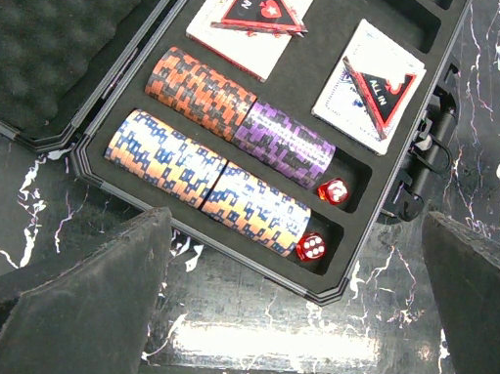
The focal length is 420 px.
The approach depth from the fingertips to the tiny red die seen at column 310, row 248 is about 0.07m.
The arm's lateral step to align the jaws with the tiny red die seen at column 310, row 248 is 0.01m to the right.
